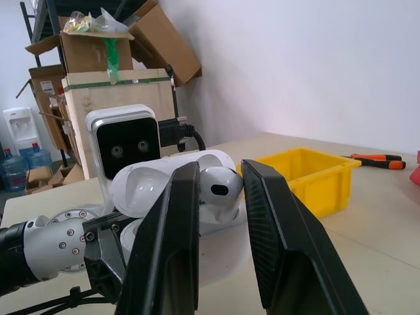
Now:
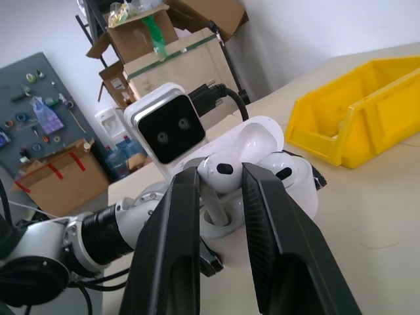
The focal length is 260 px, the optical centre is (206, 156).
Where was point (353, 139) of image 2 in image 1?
hidden
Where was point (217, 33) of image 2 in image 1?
[172, 77]
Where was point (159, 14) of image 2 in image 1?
[122, 41]
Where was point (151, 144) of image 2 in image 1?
moved
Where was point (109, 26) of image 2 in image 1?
[64, 31]
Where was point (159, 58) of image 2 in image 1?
[110, 80]
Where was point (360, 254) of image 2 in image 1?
out of view
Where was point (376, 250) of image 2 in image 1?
out of view
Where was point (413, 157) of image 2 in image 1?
hidden
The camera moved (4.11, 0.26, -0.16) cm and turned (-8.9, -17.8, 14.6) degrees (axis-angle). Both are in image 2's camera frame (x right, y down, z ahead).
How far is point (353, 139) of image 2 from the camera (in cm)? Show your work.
Match in image 1: hidden, so can't triangulate
Estimated depth ~ 32.1 cm
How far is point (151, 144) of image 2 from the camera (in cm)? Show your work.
Match in image 1: it moved, so can't triangulate
Estimated depth ~ 18.7 cm
